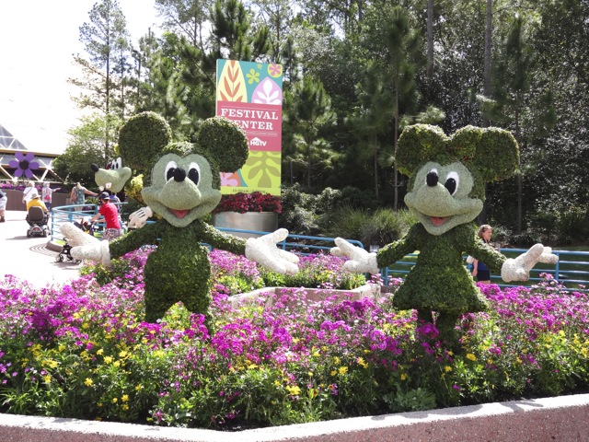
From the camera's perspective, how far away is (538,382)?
4254mm

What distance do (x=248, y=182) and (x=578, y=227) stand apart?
9.99 m

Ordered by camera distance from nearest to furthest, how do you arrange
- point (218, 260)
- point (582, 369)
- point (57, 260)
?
point (582, 369) → point (218, 260) → point (57, 260)

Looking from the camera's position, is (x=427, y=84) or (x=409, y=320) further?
(x=427, y=84)

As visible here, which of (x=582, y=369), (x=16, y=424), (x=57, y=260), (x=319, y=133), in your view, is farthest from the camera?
(x=319, y=133)

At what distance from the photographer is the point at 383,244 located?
48.3 ft

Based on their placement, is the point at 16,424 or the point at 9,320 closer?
the point at 16,424

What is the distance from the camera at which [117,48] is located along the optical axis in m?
34.9

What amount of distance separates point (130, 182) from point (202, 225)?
2093mm

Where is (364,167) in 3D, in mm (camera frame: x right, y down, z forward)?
(2616, -2000, 21391)

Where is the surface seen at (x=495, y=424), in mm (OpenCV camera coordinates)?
(1275, 1287, 3650)

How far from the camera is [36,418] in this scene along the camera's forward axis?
11.2ft

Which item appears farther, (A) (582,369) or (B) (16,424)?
(A) (582,369)

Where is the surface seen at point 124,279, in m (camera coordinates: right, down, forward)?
(-2.18, 0.75, 7.40)

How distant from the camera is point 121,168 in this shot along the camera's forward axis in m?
5.82

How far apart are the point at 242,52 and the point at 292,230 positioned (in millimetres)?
6804

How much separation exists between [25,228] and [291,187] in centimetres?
875

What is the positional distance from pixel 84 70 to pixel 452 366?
36.0 meters

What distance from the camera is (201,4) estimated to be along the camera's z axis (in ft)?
111

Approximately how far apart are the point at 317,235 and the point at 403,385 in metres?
13.7

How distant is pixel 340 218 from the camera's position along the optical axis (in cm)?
1661

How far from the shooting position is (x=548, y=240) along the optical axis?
1736 centimetres

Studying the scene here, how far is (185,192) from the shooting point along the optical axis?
4570 millimetres
